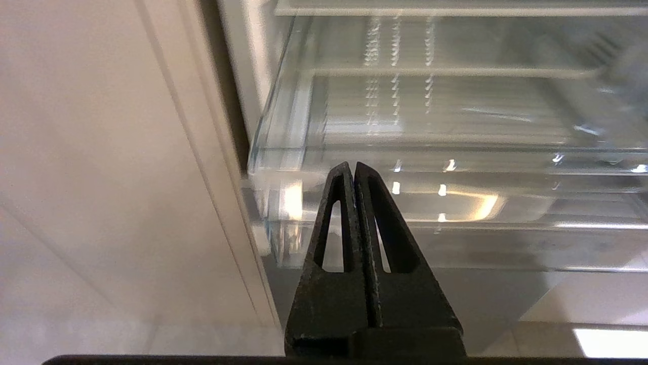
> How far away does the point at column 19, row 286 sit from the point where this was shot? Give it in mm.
963 mm from the camera.
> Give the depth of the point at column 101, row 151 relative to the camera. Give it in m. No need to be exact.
It's roughly 0.56 m from the lens.
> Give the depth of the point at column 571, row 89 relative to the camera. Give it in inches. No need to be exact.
That's 19 in.
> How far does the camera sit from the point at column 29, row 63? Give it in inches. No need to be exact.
The depth is 18 in.
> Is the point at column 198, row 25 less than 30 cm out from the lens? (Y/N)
N
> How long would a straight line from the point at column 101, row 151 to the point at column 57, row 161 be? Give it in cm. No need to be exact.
Estimated: 10 cm.
